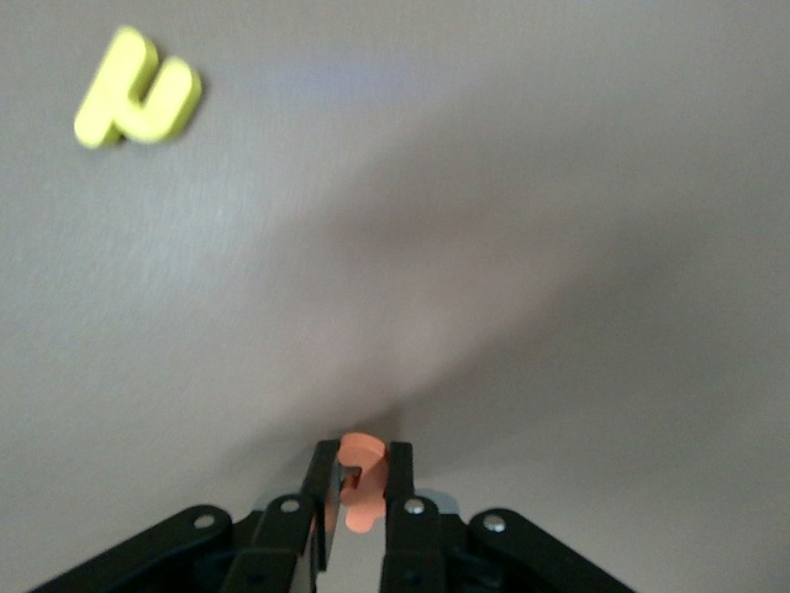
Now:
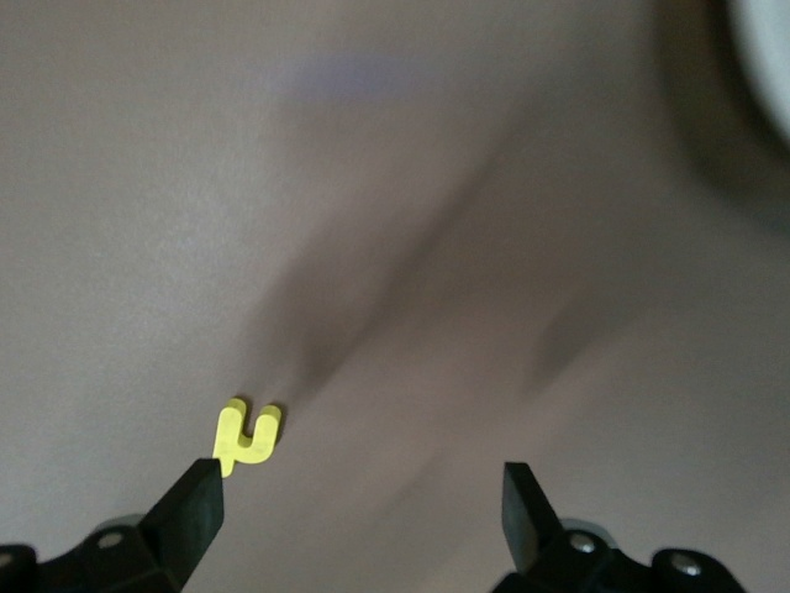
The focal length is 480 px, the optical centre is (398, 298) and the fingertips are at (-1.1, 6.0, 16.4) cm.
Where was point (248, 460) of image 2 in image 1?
[131, 131]
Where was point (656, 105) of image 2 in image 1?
out of view
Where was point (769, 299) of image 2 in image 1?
out of view
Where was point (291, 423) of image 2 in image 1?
[209, 110]
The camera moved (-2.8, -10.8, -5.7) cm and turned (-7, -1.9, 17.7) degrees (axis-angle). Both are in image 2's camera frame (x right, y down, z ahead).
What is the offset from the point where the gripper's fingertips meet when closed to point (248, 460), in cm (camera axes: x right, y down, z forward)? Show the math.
Match in image 1: (131, 131)
Lens distortion: small
Without the rotation = (131, 131) rotated by (7, 1.9, -17.7) degrees = (94, 158)
Shift in y = 158 - 460 = -302 px
Pixels from centre = 158 - 298 = -140 px
Depth = (focal length * move down - pixels from centre * move ahead) / shift = (480 * (-10.8) - (-140) * (-5.7)) / (-302) = (-5184 - 798) / (-302) = -5982 / (-302) = 19.8 cm
Right of the camera = (x - centre x) * depth / focal length = (248 - 398) * 19.8 / 480 = -6.2 cm
Down from the camera = (y - centre y) * depth / focal length = (460 - 298) * 19.8 / 480 = 6.7 cm
Offset = (right, down, depth) - fingertips = (-6.2, 6.7, 19.8) - (-1.1, 6.0, 16.4) = (-5.1, 0.7, 3.4) cm
Between the fingers? no
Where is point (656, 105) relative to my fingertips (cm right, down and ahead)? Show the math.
Match in image 1: out of view, so can't triangulate
Depth by eye ~ 16.8 cm
Right of the camera ~ 9.2 cm
Down from the camera ~ -6.8 cm
Offset = (right, down, depth) - fingertips = (9.2, -6.8, 16.8) - (-1.1, 6.0, 16.4) = (10.3, -12.8, 0.4) cm
Between the fingers? no
